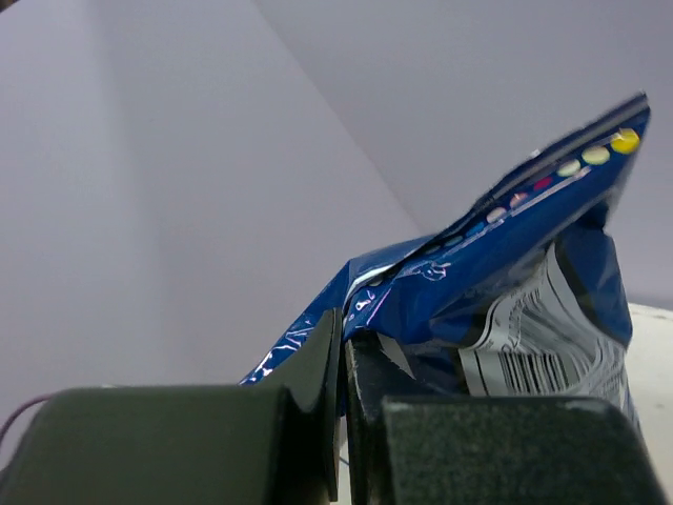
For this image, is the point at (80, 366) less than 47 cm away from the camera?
No
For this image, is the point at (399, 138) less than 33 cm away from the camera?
No
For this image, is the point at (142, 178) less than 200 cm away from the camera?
Yes
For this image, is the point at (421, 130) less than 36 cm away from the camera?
No
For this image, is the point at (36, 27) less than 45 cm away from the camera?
No
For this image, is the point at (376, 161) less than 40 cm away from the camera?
No
